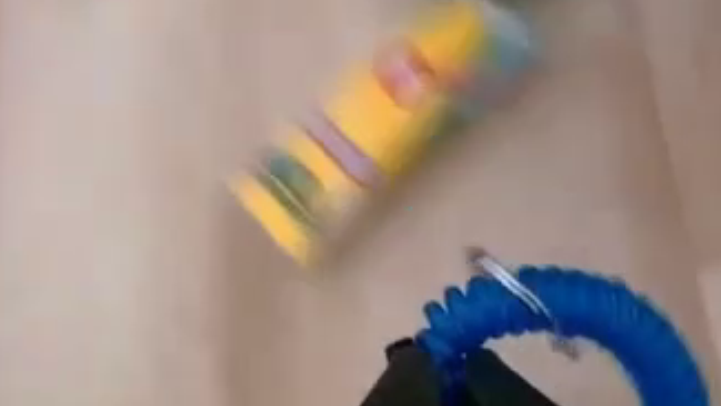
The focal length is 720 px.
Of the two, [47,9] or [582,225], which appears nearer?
[582,225]

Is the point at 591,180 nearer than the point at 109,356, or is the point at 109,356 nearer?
the point at 591,180

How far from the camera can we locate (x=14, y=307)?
261 mm

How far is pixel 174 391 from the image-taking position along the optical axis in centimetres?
22.6

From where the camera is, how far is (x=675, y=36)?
208 mm

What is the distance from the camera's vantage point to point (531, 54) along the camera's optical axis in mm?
219

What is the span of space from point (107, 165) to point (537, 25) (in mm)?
159

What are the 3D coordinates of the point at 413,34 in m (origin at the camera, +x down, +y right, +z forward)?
(-0.050, 0.016, 0.218)

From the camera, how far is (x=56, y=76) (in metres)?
0.293

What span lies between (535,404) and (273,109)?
18.4 cm

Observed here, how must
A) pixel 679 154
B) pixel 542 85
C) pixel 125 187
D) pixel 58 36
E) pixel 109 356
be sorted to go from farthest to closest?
1. pixel 58 36
2. pixel 125 187
3. pixel 109 356
4. pixel 542 85
5. pixel 679 154

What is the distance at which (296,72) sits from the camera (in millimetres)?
251

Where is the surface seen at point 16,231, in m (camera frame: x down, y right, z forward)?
(0.011, -0.129, 0.272)

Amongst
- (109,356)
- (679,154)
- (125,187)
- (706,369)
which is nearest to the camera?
(706,369)

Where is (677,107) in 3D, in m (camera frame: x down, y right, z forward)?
(-0.027, 0.089, 0.201)

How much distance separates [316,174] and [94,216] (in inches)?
3.85

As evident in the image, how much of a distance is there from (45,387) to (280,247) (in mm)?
97

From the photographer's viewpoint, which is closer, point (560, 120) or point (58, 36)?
point (560, 120)

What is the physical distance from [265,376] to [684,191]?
0.433ft

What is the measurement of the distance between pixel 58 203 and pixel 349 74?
0.119 meters

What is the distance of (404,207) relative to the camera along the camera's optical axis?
0.720ft

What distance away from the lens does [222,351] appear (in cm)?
22.5

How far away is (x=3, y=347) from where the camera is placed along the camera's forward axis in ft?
0.842
